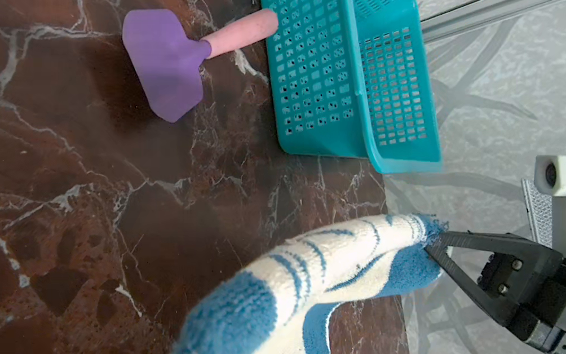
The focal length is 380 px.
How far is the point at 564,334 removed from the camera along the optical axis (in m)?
0.327

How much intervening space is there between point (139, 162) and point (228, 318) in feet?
0.572

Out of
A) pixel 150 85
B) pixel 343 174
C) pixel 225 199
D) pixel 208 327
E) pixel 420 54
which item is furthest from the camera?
pixel 420 54

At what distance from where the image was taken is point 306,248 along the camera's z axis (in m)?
0.145

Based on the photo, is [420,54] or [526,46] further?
[526,46]

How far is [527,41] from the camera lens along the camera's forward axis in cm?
71.7

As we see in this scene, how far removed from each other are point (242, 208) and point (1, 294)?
0.705 feet

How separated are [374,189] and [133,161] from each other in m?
0.527

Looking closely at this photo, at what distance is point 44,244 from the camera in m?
0.180

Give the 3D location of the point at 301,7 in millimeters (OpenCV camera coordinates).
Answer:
(14, -157, 387)

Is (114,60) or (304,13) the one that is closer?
(114,60)

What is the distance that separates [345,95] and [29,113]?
262mm

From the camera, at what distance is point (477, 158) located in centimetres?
75.0

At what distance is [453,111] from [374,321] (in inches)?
14.98

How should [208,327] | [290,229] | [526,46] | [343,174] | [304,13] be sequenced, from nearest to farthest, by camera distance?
[208,327], [304,13], [290,229], [343,174], [526,46]

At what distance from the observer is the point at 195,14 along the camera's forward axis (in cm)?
32.4

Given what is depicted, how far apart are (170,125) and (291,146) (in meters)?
0.163

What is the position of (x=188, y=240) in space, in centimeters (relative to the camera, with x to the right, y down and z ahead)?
(-7.3, 4.6, 28.1)

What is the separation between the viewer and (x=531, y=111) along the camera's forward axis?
2.354 ft

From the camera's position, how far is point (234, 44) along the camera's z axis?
1.117 ft

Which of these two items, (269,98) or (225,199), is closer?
(225,199)

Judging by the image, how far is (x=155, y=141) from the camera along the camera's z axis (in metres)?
0.262

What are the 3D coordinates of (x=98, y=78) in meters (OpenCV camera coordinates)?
(-0.119, -0.060, 0.224)
